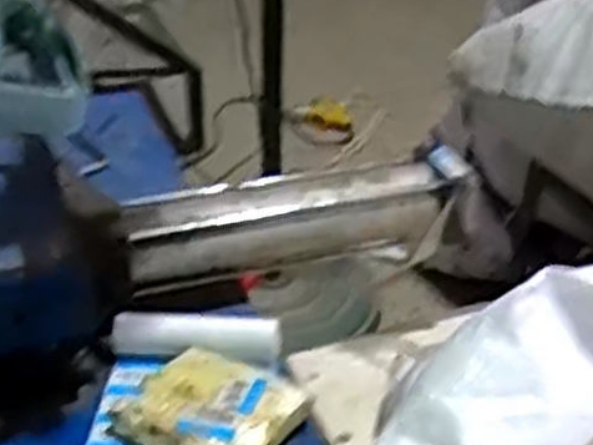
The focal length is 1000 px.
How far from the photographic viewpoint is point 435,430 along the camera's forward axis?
0.453 meters

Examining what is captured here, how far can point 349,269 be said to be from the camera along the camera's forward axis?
183.2cm

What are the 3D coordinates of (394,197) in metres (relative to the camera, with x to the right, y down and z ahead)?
(0.074, -0.019, 0.757)

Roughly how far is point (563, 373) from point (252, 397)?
0.723 feet

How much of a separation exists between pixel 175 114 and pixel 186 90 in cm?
6.9

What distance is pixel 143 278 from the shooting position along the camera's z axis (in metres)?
0.711

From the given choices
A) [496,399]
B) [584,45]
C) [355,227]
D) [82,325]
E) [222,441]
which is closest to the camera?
[496,399]

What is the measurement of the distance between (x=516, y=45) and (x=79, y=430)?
0.796m

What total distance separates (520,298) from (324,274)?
4.421 ft

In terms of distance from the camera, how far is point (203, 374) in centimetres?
64.3

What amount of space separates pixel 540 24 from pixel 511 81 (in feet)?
0.282

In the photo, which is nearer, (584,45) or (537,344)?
(537,344)

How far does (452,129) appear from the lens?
1903 mm

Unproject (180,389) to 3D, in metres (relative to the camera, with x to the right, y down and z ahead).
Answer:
(-0.073, 0.105, 0.627)

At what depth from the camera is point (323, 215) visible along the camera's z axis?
2.443ft

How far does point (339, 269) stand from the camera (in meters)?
1.828

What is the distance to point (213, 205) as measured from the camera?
72.9cm

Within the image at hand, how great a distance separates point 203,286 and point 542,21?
0.648 m

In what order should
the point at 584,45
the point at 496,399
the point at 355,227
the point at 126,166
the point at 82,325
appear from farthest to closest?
1. the point at 584,45
2. the point at 126,166
3. the point at 355,227
4. the point at 82,325
5. the point at 496,399

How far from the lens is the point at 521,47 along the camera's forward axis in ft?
3.961

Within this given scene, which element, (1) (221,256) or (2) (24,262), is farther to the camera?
(1) (221,256)

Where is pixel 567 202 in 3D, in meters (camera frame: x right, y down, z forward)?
(0.372, -0.027, 1.371)

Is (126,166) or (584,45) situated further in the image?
(584,45)
